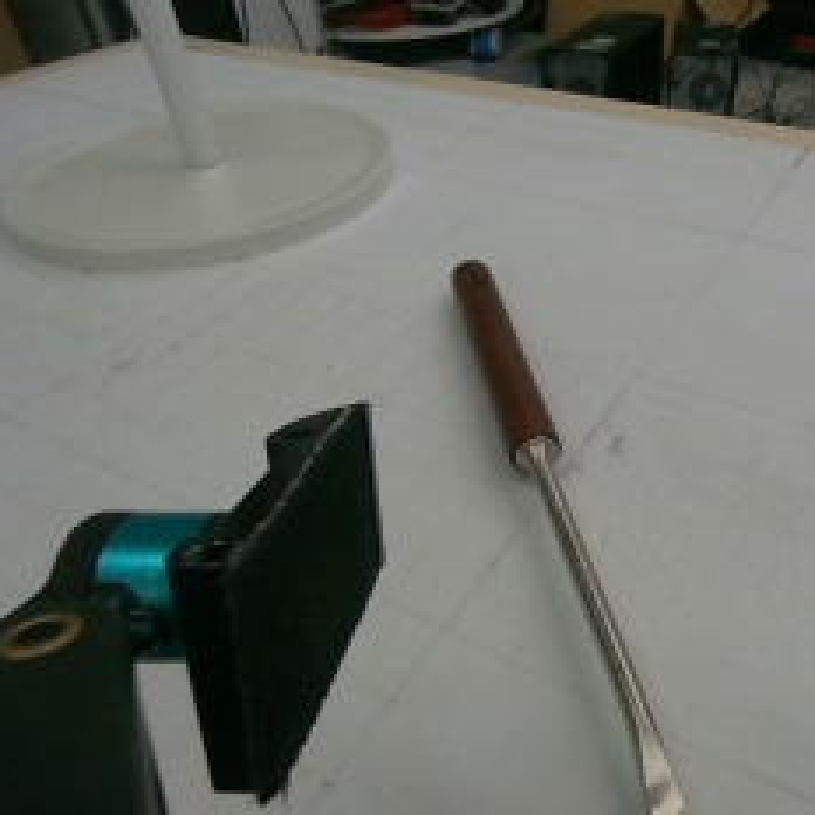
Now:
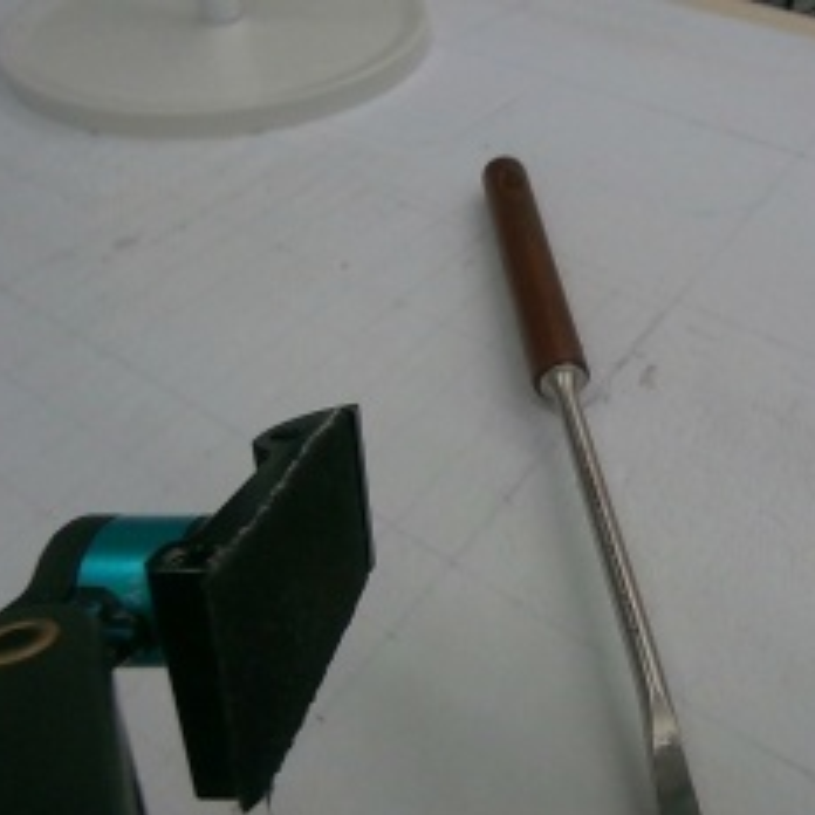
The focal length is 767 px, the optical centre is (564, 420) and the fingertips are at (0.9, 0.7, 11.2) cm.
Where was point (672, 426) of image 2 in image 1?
[642, 487]
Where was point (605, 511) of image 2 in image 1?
[585, 564]
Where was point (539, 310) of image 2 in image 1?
[510, 391]
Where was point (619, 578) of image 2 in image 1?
[601, 624]
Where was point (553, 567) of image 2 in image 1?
[540, 624]
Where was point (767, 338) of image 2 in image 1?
[724, 401]
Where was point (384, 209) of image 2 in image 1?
[362, 317]
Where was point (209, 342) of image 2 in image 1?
[204, 449]
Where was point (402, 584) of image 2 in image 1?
[399, 653]
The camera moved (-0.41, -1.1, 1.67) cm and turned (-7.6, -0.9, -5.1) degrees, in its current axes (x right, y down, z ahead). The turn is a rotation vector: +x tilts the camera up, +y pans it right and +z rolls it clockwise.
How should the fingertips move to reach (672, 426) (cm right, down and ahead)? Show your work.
Same point in image 1: (642, 487)
Lens distortion: small
Without the rotation = (642, 487) rotated by (7.6, 0.9, 5.1) degrees = (652, 392)
Shift in y = 392 - 426 = -34 px
Pixels from centre = 392 - 420 = -28 px
Depth = (focal length · move down - pixels from centre · move ahead) / shift = (767 · (-1.1) - (-28) · 1.67) / (-34) = (-843.7 - (-46.76)) / (-34) = -796.94 / (-34) = 23.4 cm
Right of the camera = (x - centre x) · depth / focal length = (672 - 564) · 23.4 / 767 = 3.3 cm
Down from the camera = (y - centre y) · depth / focal length = (426 - 420) · 23.4 / 767 = 0.2 cm
From the fingertips = (right, down, depth) - fingertips = (3.3, 0.2, 23.4) - (0.9, 0.7, 11.2) = (2.4, -0.5, 12.2) cm
Between the fingers? no
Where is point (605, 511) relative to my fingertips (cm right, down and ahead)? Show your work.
Same point in image 1: (585, 564)
Lens distortion: small
Without the rotation = (585, 564) rotated by (7.6, 0.9, 5.1) degrees = (588, 463)
Shift in y = 463 - 511 = -48 px
Pixels from centre = 463 - 420 = 43 px
Depth = (focal length · move down - pixels from centre · move ahead) / shift = (767 · (-1.1) - 43 · 1.67) / (-48) = (-843.7 - 71.81) / (-48) = -915.51 / (-48) = 19.1 cm
Right of the camera = (x - centre x) · depth / focal length = (605 - 564) · 19.1 / 767 = 1.0 cm
Down from the camera = (y - centre y) · depth / focal length = (511 - 420) · 19.1 / 767 = 2.3 cm
From the fingertips = (right, down, depth) - fingertips = (1.0, 2.3, 19.1) - (0.9, 0.7, 11.2) = (0.1, 1.6, 7.9) cm
Between the fingers? no
